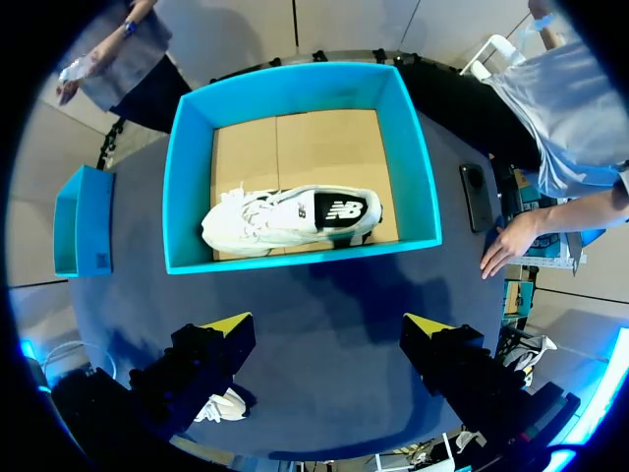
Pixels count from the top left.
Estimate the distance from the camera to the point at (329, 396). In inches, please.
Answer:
14 inches
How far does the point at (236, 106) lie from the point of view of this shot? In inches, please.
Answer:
12 inches
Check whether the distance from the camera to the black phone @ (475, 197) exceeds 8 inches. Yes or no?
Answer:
Yes
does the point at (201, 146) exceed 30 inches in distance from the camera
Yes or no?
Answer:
No
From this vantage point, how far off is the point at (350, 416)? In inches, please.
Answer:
14 inches
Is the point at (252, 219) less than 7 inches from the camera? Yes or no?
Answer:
No
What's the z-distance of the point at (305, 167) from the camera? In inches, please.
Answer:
14 inches
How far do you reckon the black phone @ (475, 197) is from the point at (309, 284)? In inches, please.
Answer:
16 inches
